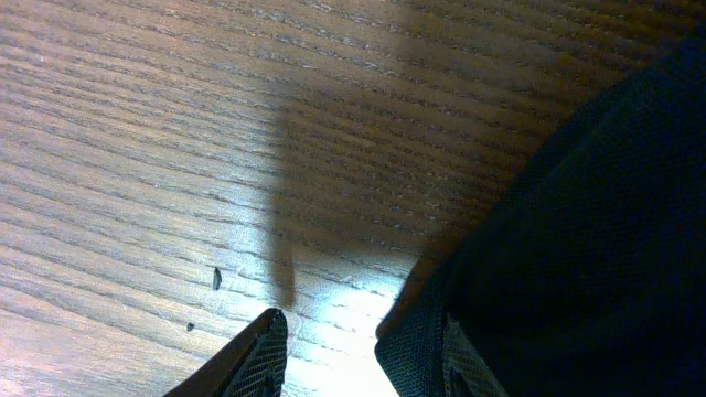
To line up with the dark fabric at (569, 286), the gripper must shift right.
